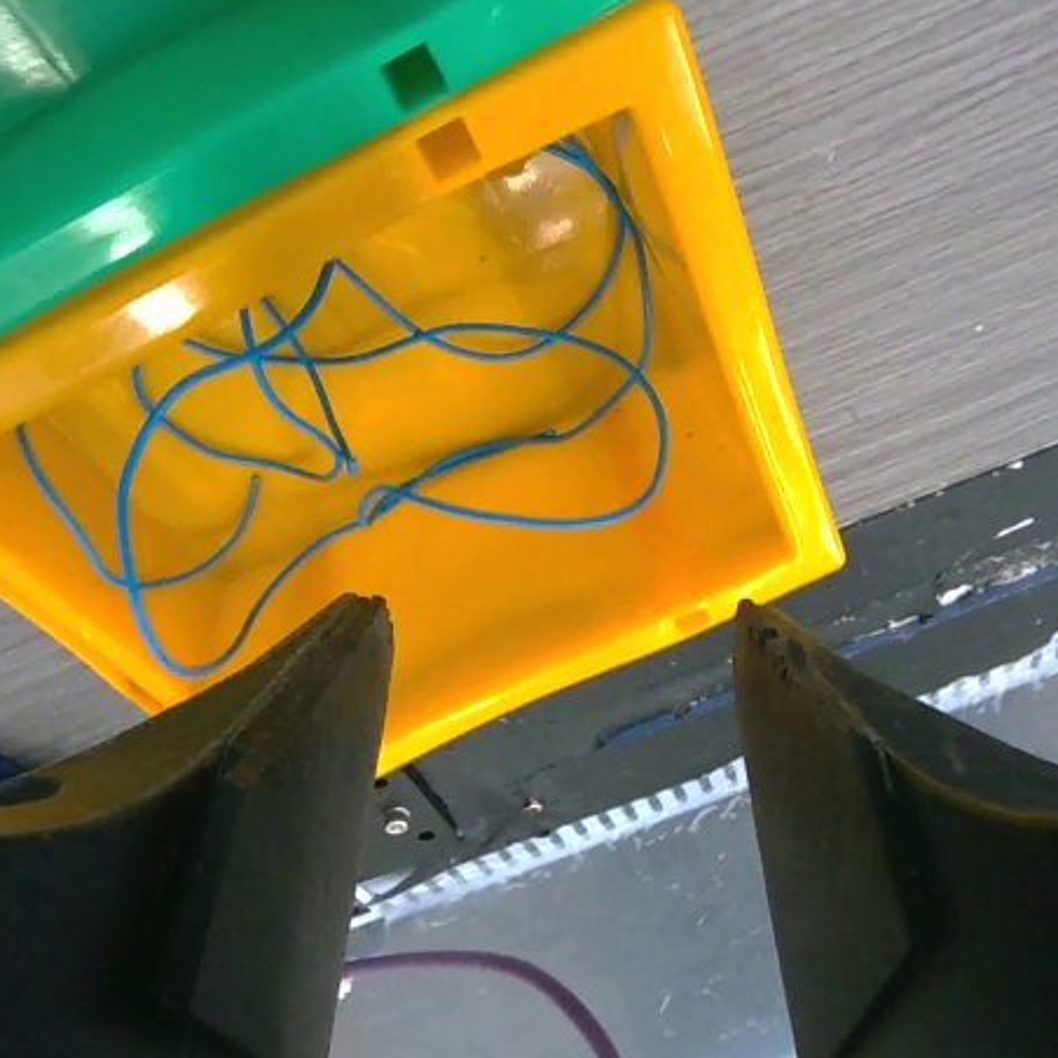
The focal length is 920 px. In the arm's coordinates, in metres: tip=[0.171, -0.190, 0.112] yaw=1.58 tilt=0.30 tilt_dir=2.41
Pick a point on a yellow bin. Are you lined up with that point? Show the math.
Yellow bin: at (466, 225)
Spot straight below the gripper: (480, 340)
Error right in the picture: about -0.002 m
Error up in the picture: about 0.028 m
Picture right, in the arm's axes = (cos(yaw), sin(yaw)) = (cos(1.58), sin(1.58)) = (-0.009, 1.000)
Picture up, in the arm's axes = (-sin(yaw), cos(yaw)) = (-1.000, -0.009)
Move = error right * picture right + error up * picture up = -0.002 * (-0.009, 1.000) + 0.028 * (-1.000, -0.009) = (-0.028, -0.002) m
Goal = tip + move = (0.171, -0.190) + (-0.028, -0.002) = (0.143, -0.192) m
Distance to move = sqrt((-0.028)^2 + (-0.002)^2) = 0.028 m
Lined up (within 0.02 m)? 0.028 >= 0.02, so no
